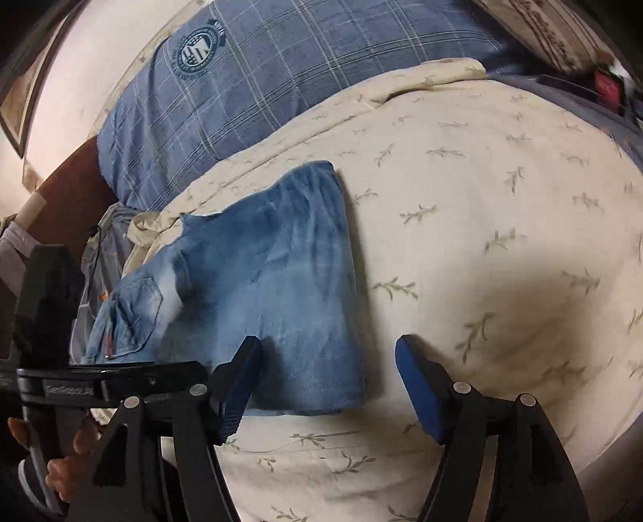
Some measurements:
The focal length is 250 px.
Operator: What's the distance from my viewpoint to the spot at pixel column 495, row 347? Roughly is fine. Don't use digits.
Robot: nine centimetres
Operator: Which is closer to the camera if you compare the spot at pixel column 288, row 162 and the spot at pixel column 362, row 237?
Robot: the spot at pixel column 362, row 237
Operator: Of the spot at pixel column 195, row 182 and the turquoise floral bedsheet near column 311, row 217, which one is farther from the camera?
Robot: not in the image
Operator: Locate the cream leaf-print bedsheet with one point.
Robot: column 482, row 209
